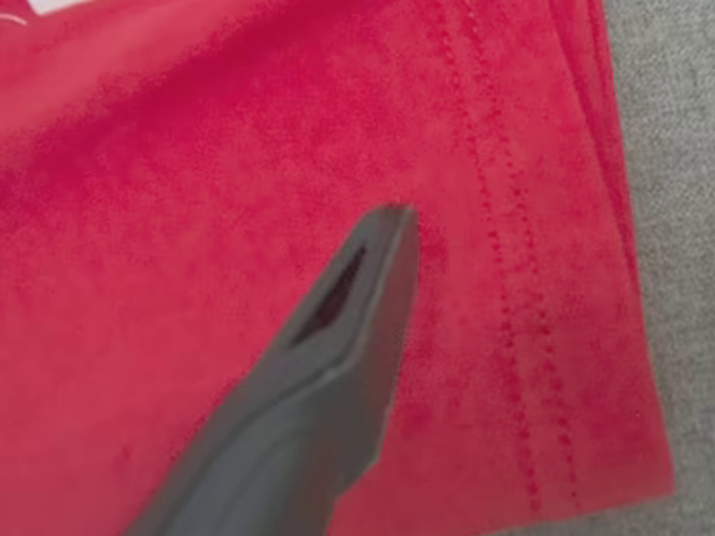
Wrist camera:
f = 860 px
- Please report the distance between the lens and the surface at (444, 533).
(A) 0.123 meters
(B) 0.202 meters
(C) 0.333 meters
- (A)
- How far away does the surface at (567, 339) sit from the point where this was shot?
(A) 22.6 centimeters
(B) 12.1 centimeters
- (B)
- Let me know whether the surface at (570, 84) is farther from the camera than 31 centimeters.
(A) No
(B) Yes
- (A)
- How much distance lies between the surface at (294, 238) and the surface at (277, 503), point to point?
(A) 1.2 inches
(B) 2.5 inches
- (B)
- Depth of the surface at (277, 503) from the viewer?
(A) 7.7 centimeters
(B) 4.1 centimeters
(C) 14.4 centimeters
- (A)
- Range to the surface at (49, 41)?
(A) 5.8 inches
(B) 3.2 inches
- (A)
